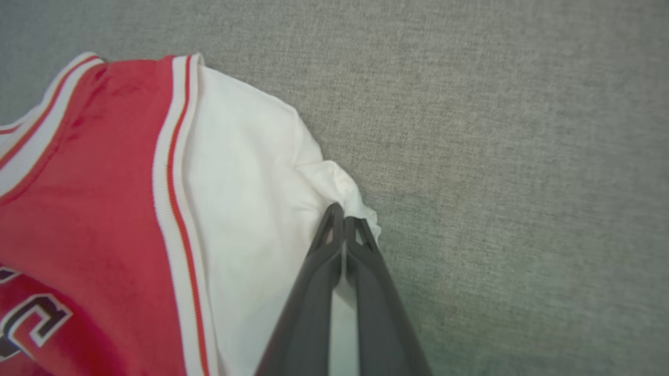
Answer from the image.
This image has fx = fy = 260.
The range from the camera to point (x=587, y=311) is 87 mm.
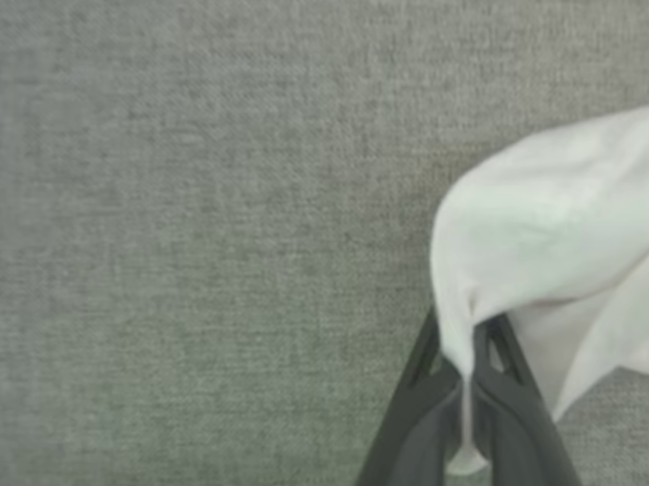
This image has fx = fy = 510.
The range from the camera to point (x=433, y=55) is 102 mm.
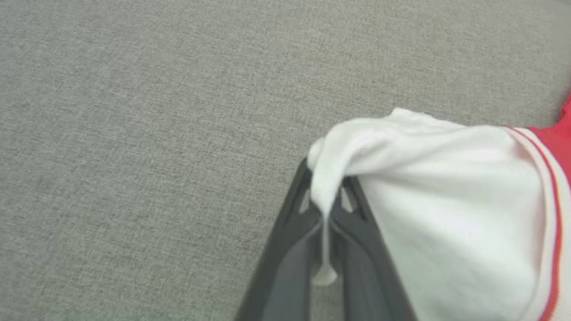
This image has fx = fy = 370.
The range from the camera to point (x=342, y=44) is 249 mm.
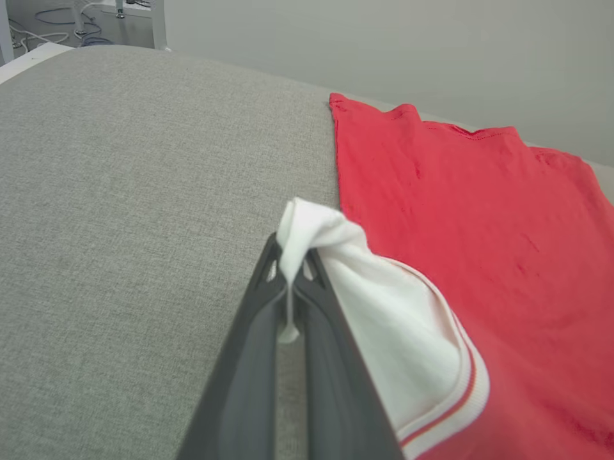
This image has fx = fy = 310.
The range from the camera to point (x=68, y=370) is 152 mm.
